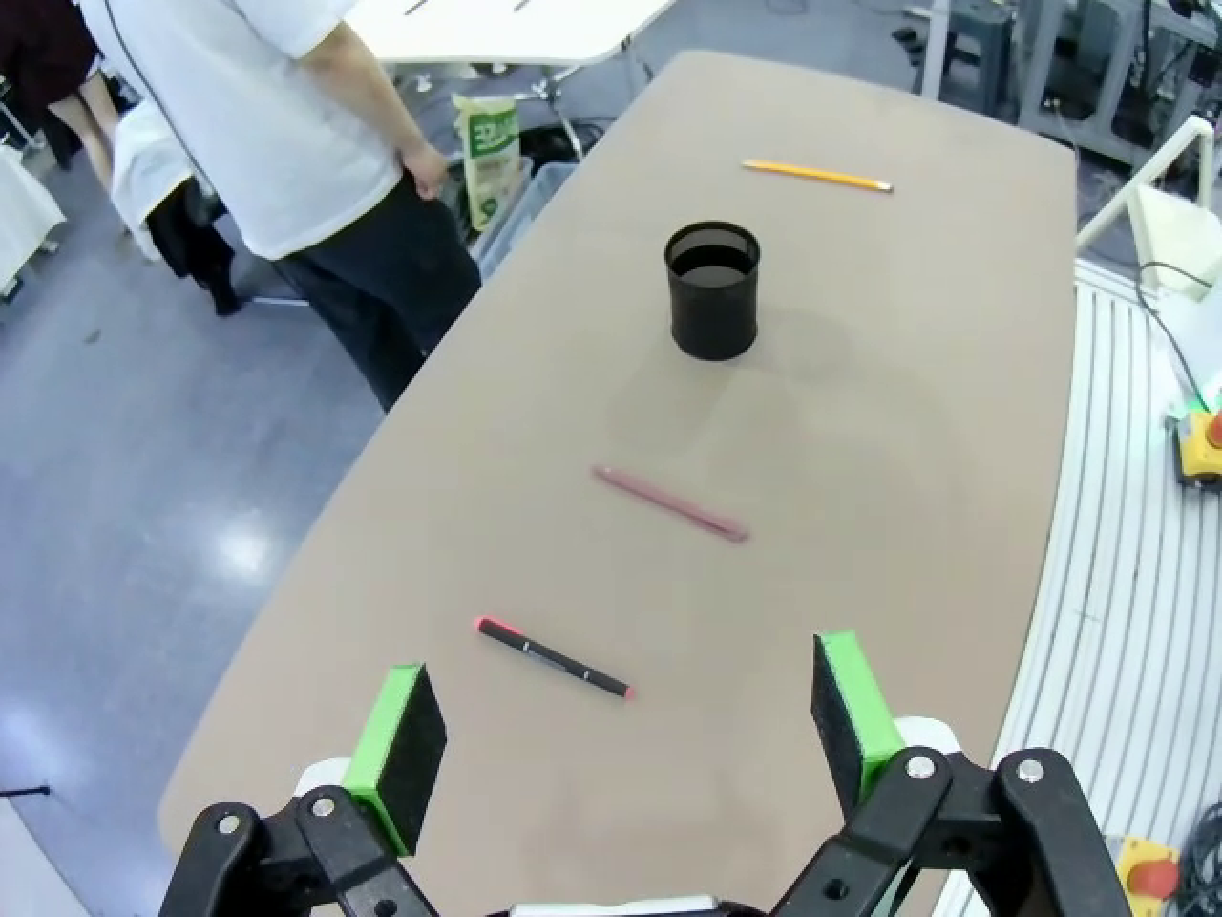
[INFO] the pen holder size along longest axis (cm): 12.6
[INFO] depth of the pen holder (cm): 60.7
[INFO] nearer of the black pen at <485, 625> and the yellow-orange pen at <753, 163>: black pen
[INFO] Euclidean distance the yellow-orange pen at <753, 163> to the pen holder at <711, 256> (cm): 24.4
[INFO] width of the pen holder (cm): 7.1
